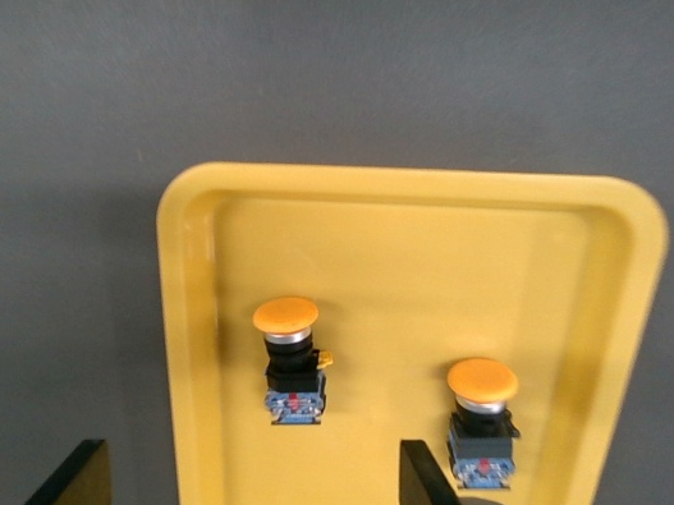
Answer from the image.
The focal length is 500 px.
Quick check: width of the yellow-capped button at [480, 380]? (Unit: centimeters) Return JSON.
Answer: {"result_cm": 3.8}
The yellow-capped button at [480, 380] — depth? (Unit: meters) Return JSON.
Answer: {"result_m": 0.290}
